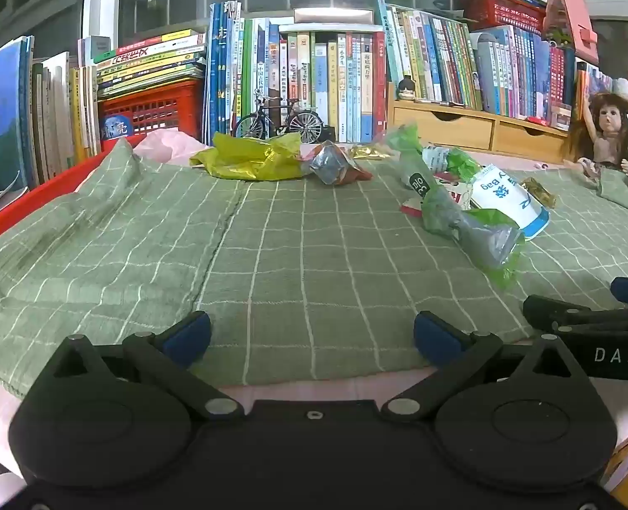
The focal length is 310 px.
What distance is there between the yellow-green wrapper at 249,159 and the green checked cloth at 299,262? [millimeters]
176
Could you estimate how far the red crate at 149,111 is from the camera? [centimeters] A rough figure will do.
49
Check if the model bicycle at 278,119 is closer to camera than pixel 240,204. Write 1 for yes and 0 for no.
0
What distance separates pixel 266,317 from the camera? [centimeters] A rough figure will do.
16
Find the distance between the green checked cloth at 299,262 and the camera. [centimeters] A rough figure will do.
21
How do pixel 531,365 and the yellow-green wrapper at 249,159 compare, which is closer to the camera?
pixel 531,365
